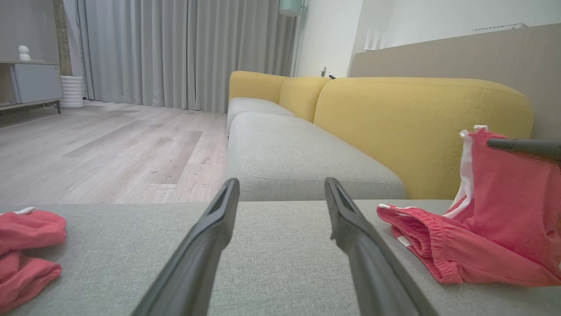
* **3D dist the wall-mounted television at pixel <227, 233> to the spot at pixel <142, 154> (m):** no wall-mounted television in view
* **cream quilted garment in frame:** N
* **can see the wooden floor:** Y
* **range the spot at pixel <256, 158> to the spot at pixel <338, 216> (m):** 0.59
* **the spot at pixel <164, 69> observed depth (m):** 3.09
